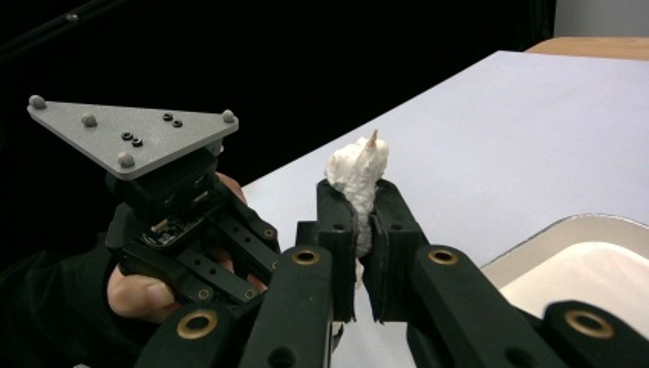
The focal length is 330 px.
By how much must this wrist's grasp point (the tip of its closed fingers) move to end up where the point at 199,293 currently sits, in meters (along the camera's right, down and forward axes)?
(-0.071, 0.049, 0.054)

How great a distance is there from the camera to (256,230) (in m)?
0.195

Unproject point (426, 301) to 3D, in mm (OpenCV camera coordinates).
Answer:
(20, 23, 66)

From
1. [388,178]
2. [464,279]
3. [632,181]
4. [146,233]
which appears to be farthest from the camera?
[388,178]

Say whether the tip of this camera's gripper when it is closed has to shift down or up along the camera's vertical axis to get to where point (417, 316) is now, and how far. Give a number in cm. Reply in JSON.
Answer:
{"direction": "down", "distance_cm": 2.4}

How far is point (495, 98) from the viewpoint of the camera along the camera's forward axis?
1.352ft

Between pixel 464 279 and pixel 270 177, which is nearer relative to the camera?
pixel 464 279

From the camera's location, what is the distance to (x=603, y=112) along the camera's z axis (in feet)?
1.009

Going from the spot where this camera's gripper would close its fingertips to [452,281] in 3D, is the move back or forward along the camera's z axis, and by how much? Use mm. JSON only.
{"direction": "back", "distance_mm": 49}

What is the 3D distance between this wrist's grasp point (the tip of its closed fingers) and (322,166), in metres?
0.341

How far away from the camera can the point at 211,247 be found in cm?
19.5

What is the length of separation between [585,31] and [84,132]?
1242mm

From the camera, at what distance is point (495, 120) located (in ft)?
1.222

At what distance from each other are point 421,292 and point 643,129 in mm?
322

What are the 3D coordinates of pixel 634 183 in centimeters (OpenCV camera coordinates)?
(22.1, 0.0, 23.5)

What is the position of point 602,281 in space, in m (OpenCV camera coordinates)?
(0.159, 0.056, 0.189)

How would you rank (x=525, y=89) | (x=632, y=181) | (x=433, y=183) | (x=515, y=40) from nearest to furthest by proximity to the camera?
(x=632, y=181) < (x=433, y=183) < (x=525, y=89) < (x=515, y=40)

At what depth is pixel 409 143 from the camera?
16.11 inches

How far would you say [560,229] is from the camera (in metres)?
0.212

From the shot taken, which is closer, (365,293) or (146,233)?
(146,233)

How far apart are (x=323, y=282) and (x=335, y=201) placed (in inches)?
1.52

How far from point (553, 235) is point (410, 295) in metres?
0.183

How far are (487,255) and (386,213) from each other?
0.183 meters

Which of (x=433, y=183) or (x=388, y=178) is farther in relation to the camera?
(x=388, y=178)

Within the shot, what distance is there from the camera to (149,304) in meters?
0.179

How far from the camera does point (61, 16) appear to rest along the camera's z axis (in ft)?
2.833

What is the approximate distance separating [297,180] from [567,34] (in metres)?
1.051
